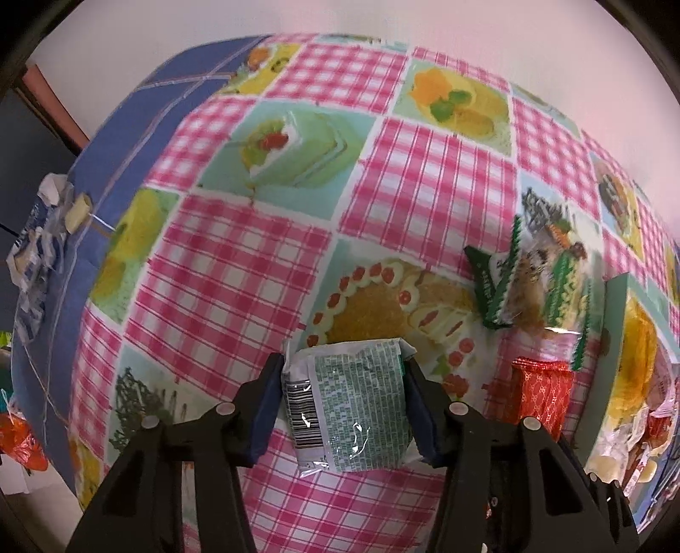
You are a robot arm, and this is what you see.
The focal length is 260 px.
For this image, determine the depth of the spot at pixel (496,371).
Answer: Roughly 139 mm.
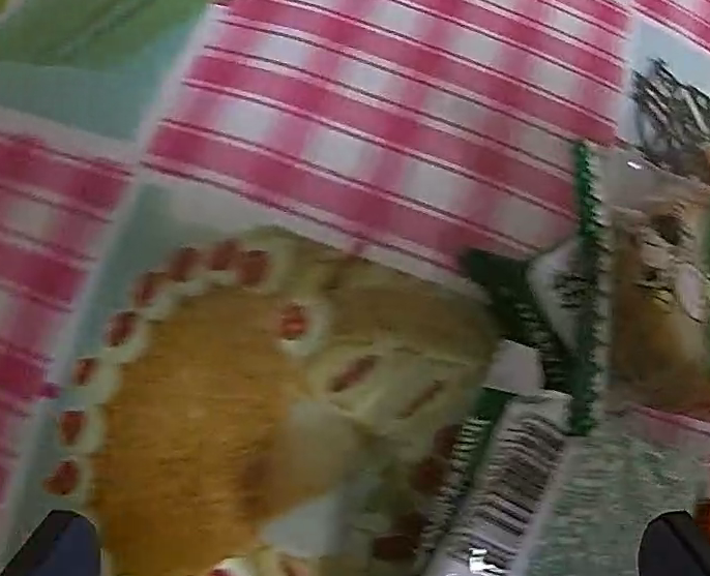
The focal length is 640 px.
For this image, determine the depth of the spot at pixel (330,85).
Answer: Roughly 175 mm.
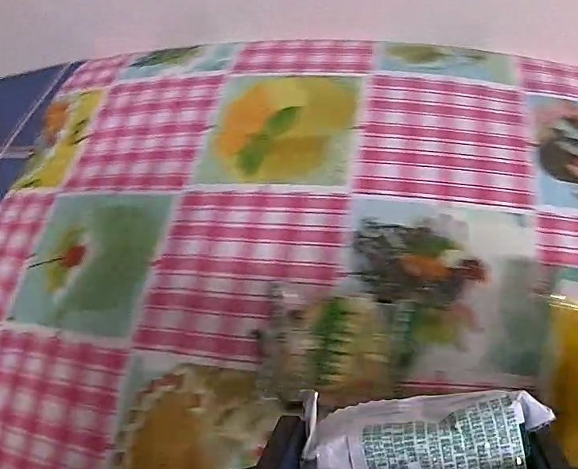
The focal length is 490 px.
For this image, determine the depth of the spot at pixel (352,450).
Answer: Roughly 99 mm.
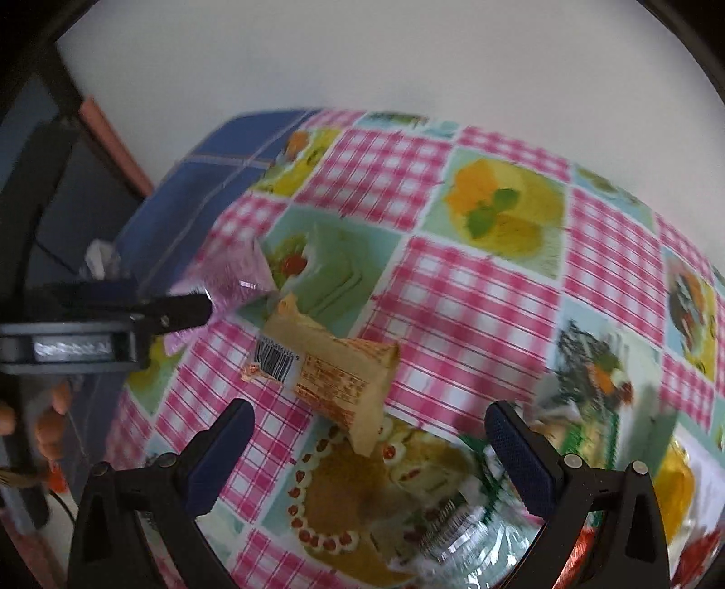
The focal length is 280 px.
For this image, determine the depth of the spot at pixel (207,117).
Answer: Roughly 421 mm.
